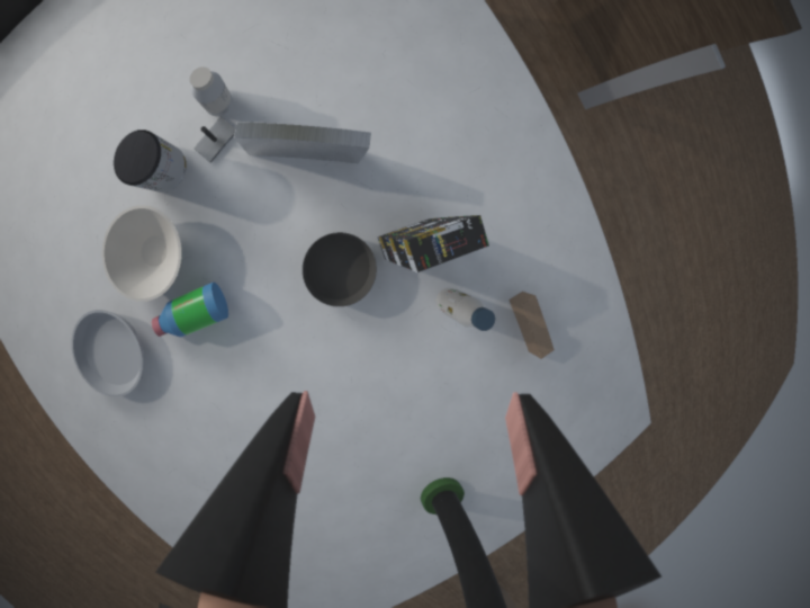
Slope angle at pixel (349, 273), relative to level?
0 deg
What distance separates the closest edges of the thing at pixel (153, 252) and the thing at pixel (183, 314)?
19 mm
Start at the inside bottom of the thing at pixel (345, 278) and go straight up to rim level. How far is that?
39 mm
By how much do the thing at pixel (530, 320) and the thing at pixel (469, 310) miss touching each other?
93 mm
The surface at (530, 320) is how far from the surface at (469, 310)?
167 mm
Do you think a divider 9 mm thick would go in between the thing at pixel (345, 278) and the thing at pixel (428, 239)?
yes
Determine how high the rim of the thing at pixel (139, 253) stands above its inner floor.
53 mm
